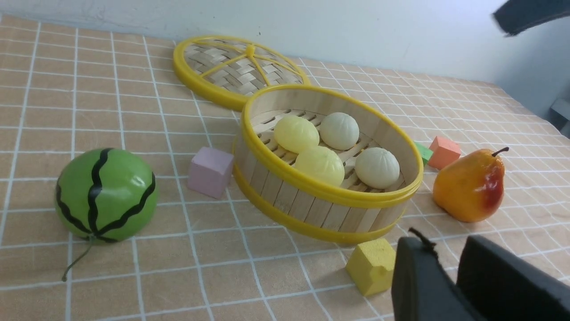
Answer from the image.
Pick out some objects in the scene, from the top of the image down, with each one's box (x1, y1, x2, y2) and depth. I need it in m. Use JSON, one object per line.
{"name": "bamboo steamer lid", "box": [173, 36, 310, 111], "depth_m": 0.588}
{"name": "bamboo steamer basket", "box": [233, 84, 423, 244], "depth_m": 0.393}
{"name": "red block", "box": [428, 136, 461, 170], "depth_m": 0.583}
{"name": "green block", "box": [415, 142, 433, 166], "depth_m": 0.557}
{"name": "purple block", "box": [187, 147, 234, 199], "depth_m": 0.395}
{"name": "orange pear", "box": [433, 147, 509, 222], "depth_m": 0.473}
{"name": "green striped watermelon", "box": [55, 148, 159, 245], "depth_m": 0.293}
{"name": "yellow block", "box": [346, 239, 396, 296], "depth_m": 0.359}

